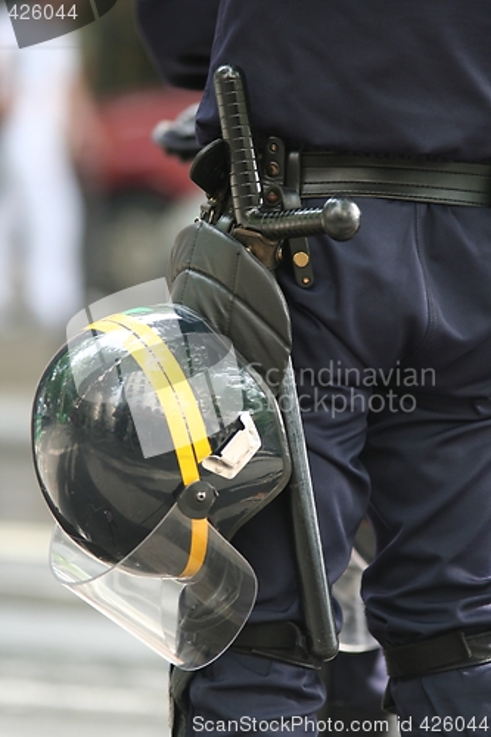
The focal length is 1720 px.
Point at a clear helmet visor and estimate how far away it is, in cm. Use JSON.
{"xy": [167, 588], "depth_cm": 179.0}
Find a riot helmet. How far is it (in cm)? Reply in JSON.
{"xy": [157, 476], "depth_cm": 169.2}
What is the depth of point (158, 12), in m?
1.90
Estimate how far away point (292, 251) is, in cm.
177.9
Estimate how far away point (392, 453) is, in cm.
187.6
